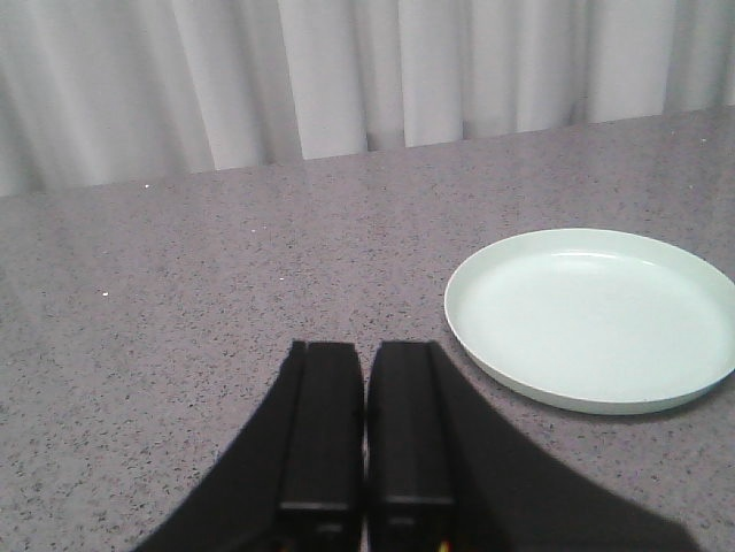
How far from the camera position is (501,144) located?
0.69 m

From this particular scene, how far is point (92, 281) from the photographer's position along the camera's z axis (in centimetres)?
51.8

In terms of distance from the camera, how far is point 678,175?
0.56 metres

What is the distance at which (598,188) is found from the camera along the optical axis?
55.2 cm

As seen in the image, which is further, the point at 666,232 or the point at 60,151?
the point at 60,151

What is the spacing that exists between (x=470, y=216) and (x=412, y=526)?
1.543 ft

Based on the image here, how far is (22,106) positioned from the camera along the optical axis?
0.71 metres

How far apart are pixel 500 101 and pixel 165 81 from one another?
416 mm

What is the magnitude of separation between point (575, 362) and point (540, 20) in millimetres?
446

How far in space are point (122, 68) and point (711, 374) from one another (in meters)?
0.67

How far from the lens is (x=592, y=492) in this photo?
68mm

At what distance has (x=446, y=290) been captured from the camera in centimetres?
39.6

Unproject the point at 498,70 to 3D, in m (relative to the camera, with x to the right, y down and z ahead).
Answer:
(0.159, -0.218, 0.688)

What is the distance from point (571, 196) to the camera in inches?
21.43

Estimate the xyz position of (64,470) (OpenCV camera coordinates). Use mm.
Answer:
(-175, 127, 328)

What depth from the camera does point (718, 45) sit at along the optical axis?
0.67 m

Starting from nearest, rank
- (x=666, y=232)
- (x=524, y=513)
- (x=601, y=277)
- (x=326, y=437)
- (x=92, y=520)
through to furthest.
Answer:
(x=524, y=513), (x=326, y=437), (x=92, y=520), (x=601, y=277), (x=666, y=232)

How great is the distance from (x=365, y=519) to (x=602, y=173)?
1.851 feet

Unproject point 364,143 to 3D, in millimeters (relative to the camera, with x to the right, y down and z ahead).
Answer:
(-5, -139, 730)

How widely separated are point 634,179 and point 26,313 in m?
0.57

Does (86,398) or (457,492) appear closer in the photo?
(457,492)

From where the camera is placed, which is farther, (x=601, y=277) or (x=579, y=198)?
(x=579, y=198)

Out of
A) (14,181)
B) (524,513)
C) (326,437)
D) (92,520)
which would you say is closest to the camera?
(524,513)
